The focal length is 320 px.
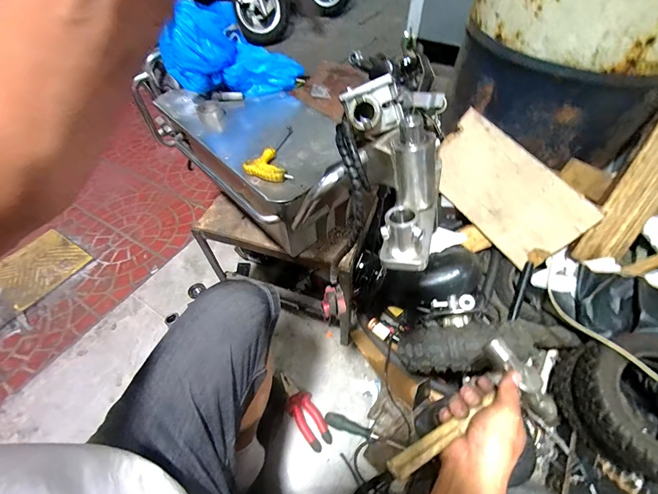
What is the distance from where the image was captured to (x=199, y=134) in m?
0.592

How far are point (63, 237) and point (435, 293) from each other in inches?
51.66

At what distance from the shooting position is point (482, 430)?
13.44 inches

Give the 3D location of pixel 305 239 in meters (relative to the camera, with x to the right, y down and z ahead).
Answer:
(-0.045, -0.014, 0.607)

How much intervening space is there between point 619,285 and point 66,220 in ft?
5.955

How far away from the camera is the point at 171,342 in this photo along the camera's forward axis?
0.429 metres

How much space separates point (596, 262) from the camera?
77.3 centimetres

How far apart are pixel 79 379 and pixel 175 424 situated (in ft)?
2.192

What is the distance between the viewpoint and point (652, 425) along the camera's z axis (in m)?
0.698

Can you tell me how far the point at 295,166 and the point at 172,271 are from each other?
2.386ft

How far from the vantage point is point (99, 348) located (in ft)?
2.942

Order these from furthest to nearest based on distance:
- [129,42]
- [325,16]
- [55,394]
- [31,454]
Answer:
[325,16]
[55,394]
[31,454]
[129,42]

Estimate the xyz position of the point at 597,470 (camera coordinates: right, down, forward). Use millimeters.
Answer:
(557, 462, 655)

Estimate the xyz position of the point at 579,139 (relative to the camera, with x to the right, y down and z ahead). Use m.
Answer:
(0.652, -0.280, 0.824)

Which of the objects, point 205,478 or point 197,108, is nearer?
point 205,478

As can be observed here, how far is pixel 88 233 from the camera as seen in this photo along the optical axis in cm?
120.4

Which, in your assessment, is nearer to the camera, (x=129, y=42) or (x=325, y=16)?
(x=129, y=42)

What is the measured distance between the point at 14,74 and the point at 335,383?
2.659 ft

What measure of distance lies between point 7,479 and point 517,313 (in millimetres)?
959

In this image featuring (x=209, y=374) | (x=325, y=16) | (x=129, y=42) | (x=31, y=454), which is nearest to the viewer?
(x=129, y=42)

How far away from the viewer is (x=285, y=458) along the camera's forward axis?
2.459 feet

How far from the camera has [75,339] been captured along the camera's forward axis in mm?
907

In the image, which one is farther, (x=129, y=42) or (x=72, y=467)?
(x=72, y=467)
